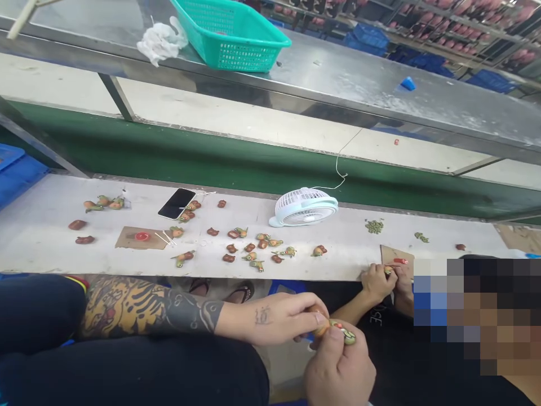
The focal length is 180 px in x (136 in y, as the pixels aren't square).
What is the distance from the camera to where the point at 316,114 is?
1.262ft

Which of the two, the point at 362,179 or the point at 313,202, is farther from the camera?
the point at 362,179

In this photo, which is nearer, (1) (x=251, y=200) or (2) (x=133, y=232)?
(2) (x=133, y=232)

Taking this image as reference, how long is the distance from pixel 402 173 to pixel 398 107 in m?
1.005

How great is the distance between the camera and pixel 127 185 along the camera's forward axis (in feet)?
2.020

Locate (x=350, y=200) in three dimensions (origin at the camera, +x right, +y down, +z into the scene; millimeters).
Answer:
(404, -18, 952)

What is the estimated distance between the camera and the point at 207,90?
0.322 m

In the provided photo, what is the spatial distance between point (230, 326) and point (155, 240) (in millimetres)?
487

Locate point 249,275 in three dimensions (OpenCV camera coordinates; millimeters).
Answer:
(-74, 327, 595)

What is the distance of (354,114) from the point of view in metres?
0.399

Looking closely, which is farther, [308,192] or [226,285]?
[226,285]

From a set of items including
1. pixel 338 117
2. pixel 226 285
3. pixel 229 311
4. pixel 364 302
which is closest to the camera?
pixel 229 311

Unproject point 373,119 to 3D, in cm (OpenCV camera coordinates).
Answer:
(22.3, -24.1, 41.2)

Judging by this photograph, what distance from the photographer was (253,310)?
23.2 centimetres

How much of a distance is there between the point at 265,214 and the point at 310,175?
386 mm

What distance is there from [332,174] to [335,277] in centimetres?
64.0

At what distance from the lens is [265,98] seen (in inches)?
13.74

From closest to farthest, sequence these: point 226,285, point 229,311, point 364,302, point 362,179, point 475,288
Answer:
point 229,311, point 475,288, point 364,302, point 362,179, point 226,285

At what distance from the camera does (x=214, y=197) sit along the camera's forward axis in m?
0.693

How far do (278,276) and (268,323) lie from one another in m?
0.424

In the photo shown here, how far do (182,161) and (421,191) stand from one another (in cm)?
146.3

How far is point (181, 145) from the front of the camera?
2.580 feet

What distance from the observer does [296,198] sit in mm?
582
